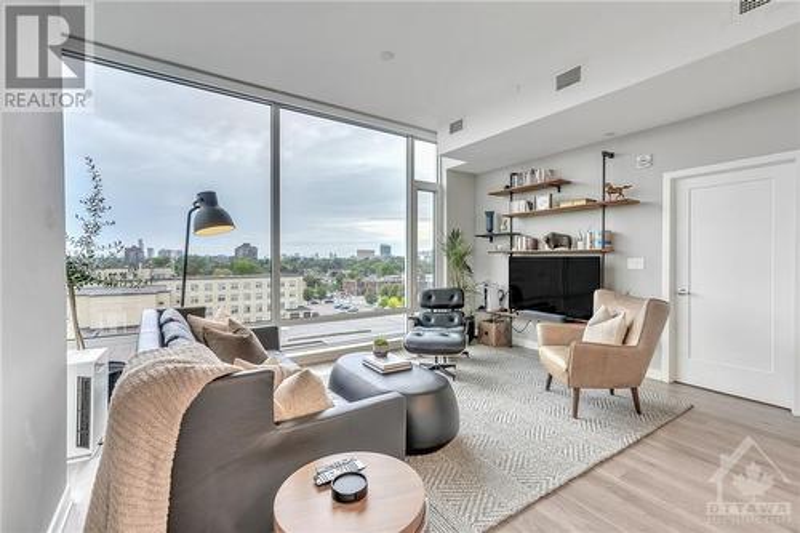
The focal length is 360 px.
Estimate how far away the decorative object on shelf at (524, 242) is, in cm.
485.9
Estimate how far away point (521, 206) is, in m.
4.873
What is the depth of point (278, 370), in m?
1.636
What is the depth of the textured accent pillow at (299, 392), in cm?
158.7
